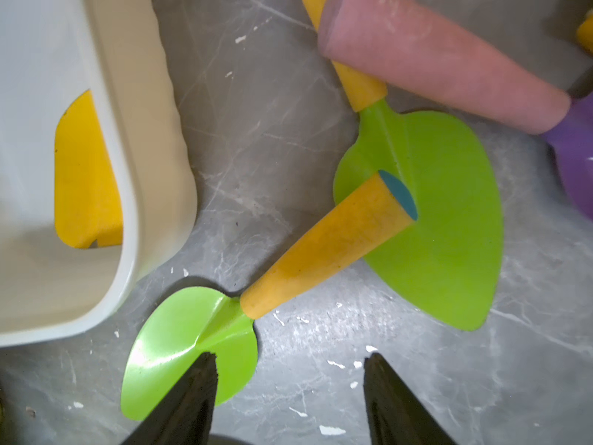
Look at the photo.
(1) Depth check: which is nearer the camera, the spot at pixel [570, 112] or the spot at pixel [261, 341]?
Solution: spot at pixel [570, 112]
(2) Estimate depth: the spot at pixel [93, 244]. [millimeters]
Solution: 135
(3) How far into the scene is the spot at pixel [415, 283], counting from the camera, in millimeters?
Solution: 130
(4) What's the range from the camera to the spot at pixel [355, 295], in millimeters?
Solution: 149
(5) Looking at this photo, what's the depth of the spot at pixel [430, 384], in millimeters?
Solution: 152
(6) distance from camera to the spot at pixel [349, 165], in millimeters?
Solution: 134
